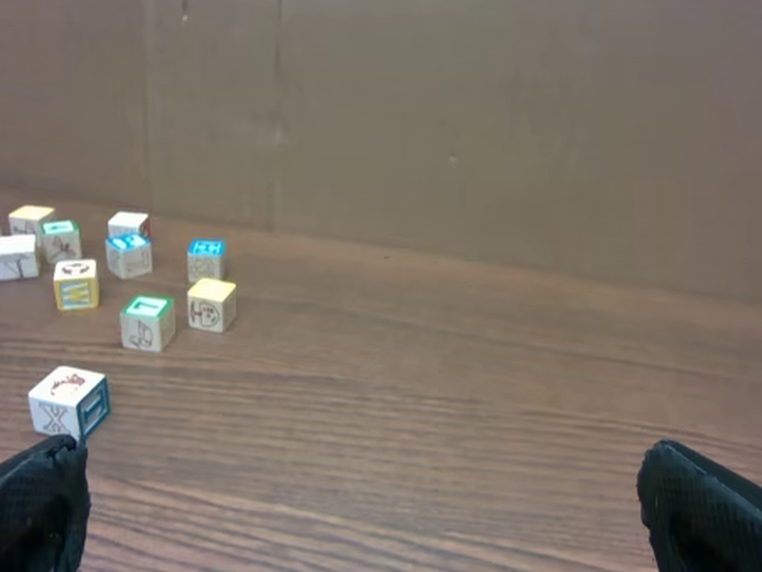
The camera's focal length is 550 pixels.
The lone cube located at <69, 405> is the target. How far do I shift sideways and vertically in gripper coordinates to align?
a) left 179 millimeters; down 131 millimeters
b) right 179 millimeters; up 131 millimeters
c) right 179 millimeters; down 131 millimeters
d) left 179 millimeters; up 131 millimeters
a
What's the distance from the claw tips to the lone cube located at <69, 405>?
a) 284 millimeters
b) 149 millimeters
a
